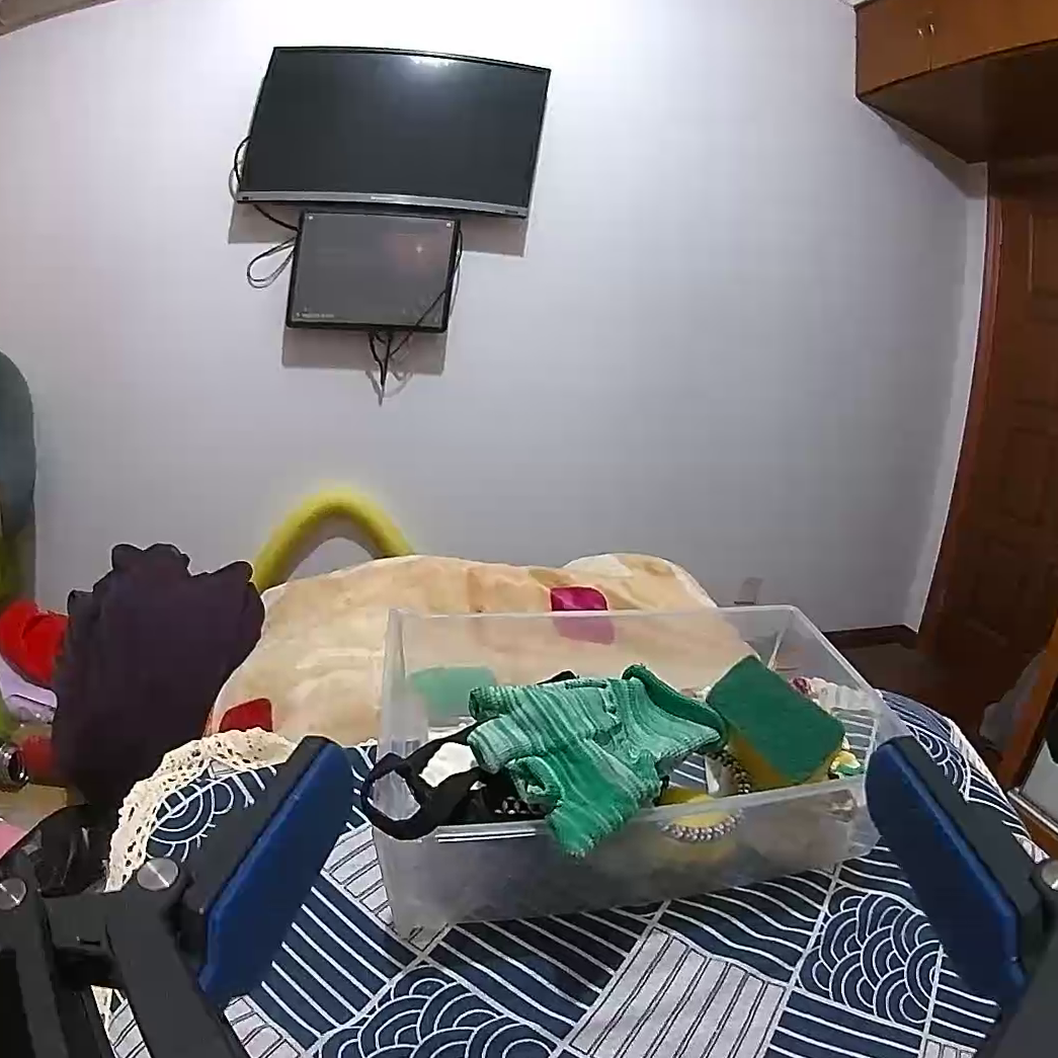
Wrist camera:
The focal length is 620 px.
Q: How much jaw opening does the green-and-yellow sponge require (cm)? No need to be exact.
A: 4 centimeters.
Q: Of the two, the black strap and the wooden door, which one is farther back?
A: The wooden door.
Q: The blue-and-white patterned cloth near (611,1047) and the green-and-yellow sponge: which is further from the camera?
A: The green-and-yellow sponge.
Q: Between the black strap near (398,794) and the green knitted cloth near (590,748), how far is it (cm)? No need to be exact.
A: 8 centimeters.
Q: Find the depth of the green knitted cloth near (590,748). In cm, please. No need to be exact.
A: 23 centimeters.
